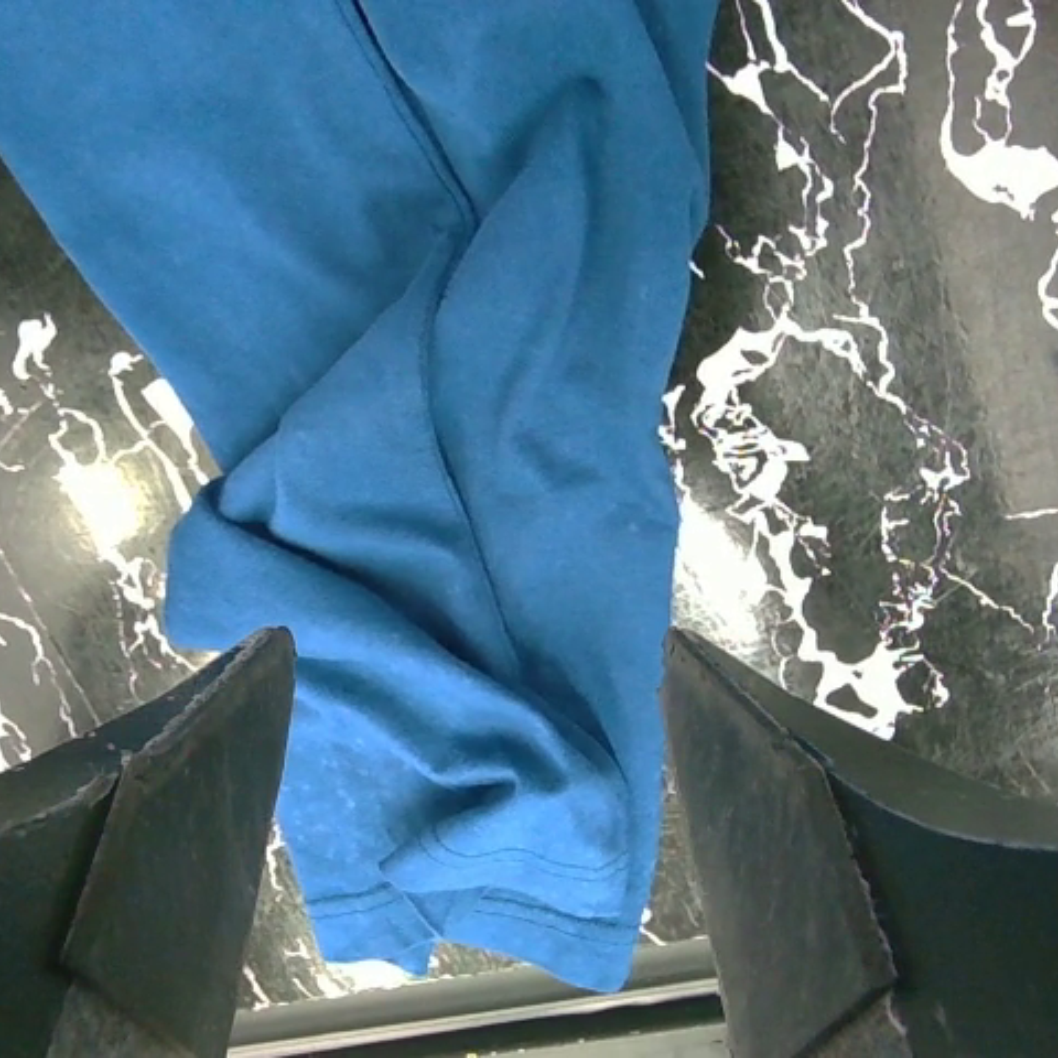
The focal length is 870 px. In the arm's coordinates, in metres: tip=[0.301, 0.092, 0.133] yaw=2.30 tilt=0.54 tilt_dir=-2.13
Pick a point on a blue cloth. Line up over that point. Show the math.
Blue cloth: at (393, 230)
Where the gripper would land: (540, 477)
Offset right in the image ≈ -0.040 m
Offset up in the image ≈ 0.068 m
Image right, in the arm's axes = (cos(yaw), sin(yaw)) = (cos(2.30), sin(2.30)) = (-0.666, 0.746)
Image up, in the arm's axes = (-sin(yaw), cos(yaw)) = (-0.746, -0.666)
Move = offset right × image right + offset up × image up = -0.040 × (-0.666, 0.746) + 0.068 × (-0.746, -0.666) = (-0.024, -0.075) m
New position = tip + move = (0.301, 0.092) + (-0.024, -0.075) = (0.277, 0.017) m
Length of the move = √((-0.024)² + (-0.075)²) = 0.079 m
Lined up before moving (within 0.02 m)? 0.079 ≥ 0.02, so no
